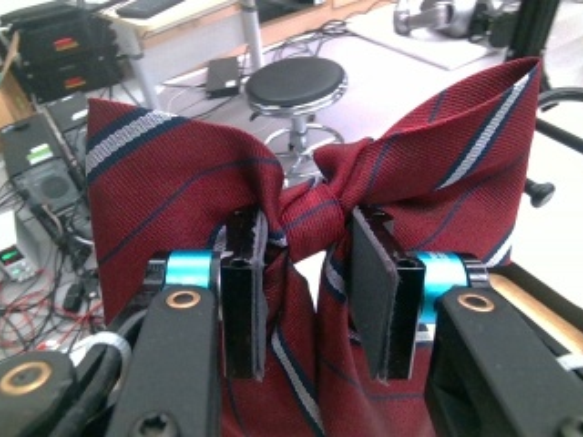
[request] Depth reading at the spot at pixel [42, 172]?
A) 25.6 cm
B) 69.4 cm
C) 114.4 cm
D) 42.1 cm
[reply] C
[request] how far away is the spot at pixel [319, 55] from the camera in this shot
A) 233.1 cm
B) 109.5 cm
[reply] A
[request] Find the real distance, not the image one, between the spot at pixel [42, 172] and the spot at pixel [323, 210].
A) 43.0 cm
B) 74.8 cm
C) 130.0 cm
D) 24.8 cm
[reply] C
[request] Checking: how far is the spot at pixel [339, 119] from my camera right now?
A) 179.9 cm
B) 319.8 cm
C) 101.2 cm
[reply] A
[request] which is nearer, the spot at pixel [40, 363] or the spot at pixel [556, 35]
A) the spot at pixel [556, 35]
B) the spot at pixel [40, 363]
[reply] B
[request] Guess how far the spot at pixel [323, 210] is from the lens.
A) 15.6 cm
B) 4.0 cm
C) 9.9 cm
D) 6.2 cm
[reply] C
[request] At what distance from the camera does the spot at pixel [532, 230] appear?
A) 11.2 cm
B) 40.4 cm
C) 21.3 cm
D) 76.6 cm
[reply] B
